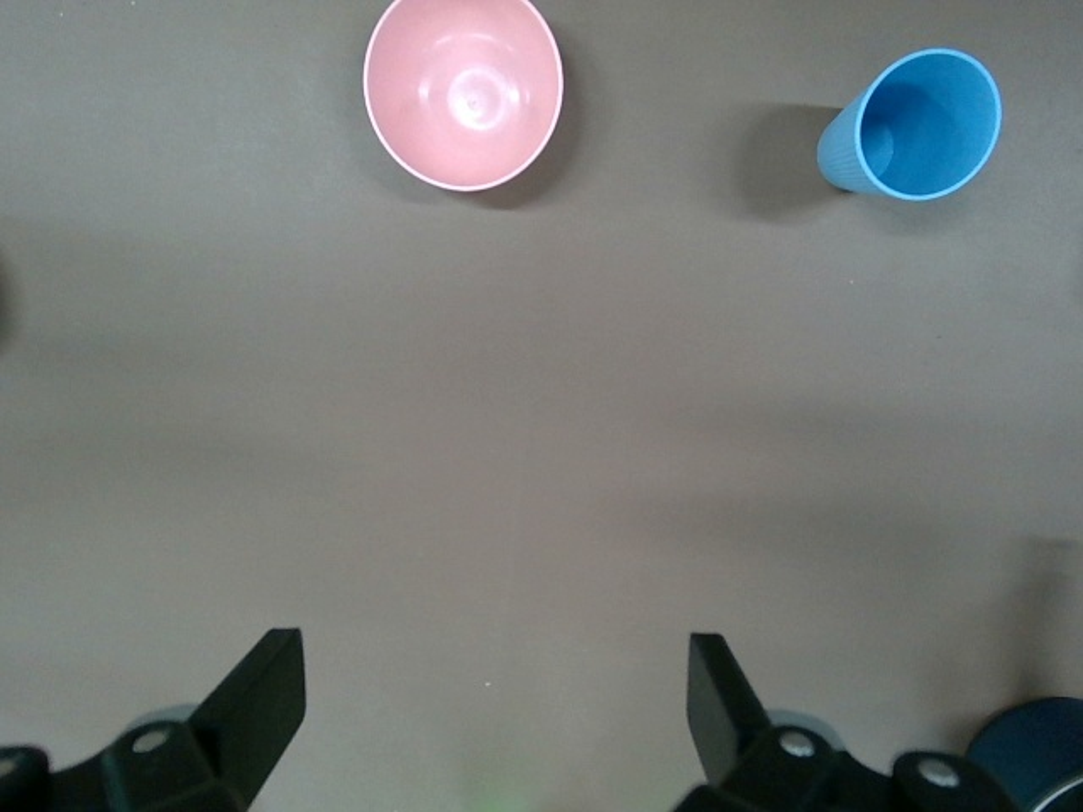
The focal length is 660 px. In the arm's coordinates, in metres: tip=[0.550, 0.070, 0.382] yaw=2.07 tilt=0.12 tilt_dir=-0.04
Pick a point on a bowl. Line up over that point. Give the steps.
Bowl: pixel (464, 75)
Where the gripper would land: (557, 377)
Error right in the image ≈ -0.065 m
Error up in the image ≈ 0.227 m
Image right, in the arm's axes = (cos(yaw), sin(yaw)) = (cos(2.07), sin(2.07)) = (-0.479, 0.878)
Image up, in the arm's axes = (-sin(yaw), cos(yaw)) = (-0.878, -0.479)
Move = error right · image right + error up · image up = -0.065 · (-0.479, 0.878) + 0.227 · (-0.878, -0.479) = (-0.168, -0.166) m
New position = tip + move = (0.550, 0.070) + (-0.168, -0.166) = (0.382, -0.096) m
Length of the move = √((-0.168)² + (-0.166)²) = 0.236 m
Lined up before moving (within 0.02 m)? 0.236 ≥ 0.02, so no
